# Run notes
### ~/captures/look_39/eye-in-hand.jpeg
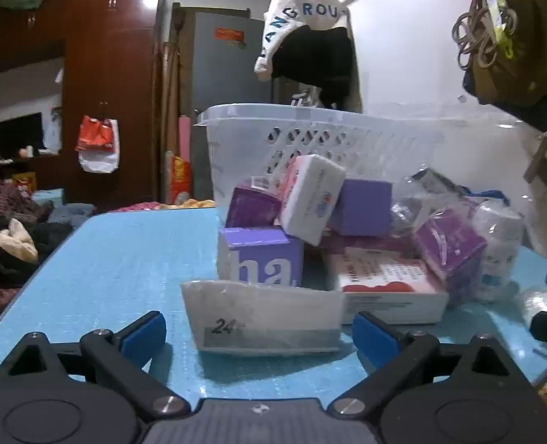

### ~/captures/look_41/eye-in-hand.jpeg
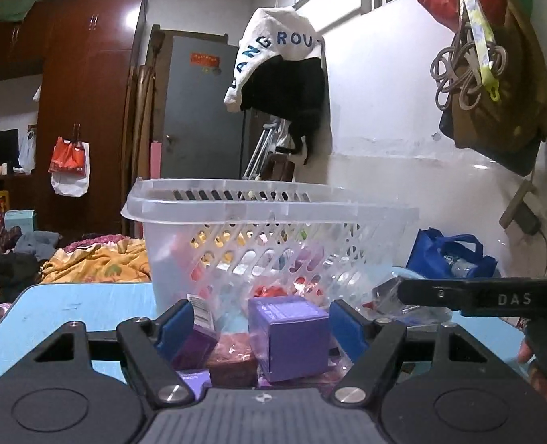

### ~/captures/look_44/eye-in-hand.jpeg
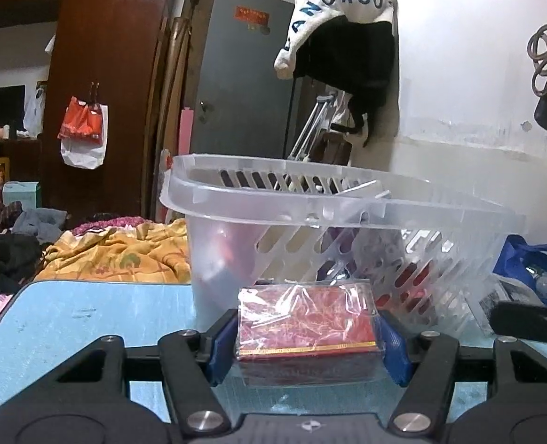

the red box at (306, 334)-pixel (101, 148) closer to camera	The red box at (306, 334).
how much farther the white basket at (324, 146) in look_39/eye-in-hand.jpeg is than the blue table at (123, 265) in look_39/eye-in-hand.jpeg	49mm.
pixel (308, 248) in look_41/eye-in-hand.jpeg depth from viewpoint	248mm.
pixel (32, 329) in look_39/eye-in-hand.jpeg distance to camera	137mm.
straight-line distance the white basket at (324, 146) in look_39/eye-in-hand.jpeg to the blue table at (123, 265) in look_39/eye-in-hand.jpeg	212mm.
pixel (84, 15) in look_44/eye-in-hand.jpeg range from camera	1864mm.
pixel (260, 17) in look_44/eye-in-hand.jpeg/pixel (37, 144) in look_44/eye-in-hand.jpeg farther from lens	Pixel (260, 17) in look_44/eye-in-hand.jpeg.
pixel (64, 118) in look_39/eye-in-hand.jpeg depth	1986mm.
